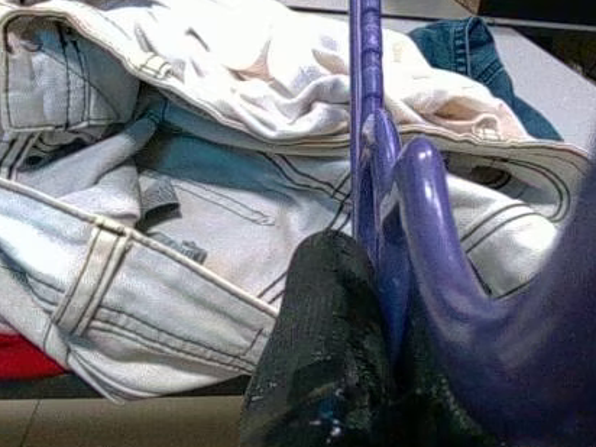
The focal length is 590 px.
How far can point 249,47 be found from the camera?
30.4 cm

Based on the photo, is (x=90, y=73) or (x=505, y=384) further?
(x=90, y=73)

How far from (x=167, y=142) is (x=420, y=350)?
265 mm

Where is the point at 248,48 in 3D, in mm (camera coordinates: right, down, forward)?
(-25, -90, 304)

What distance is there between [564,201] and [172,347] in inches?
7.76

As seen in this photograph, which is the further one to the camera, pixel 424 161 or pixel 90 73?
pixel 90 73

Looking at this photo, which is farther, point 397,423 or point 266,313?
point 266,313

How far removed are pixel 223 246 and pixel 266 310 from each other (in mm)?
59

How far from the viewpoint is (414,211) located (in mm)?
69

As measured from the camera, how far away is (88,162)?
11.29 inches

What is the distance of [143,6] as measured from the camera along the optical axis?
30.9 centimetres

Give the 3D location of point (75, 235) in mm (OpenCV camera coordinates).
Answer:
(-78, 4, 212)

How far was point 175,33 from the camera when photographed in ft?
0.95

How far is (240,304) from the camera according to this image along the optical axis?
0.22 metres

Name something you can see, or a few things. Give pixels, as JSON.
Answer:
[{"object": "hook", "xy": [447, 300]}]

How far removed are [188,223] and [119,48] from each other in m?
0.08

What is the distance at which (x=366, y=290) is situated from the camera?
74 millimetres

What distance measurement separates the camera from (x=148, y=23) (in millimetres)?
283
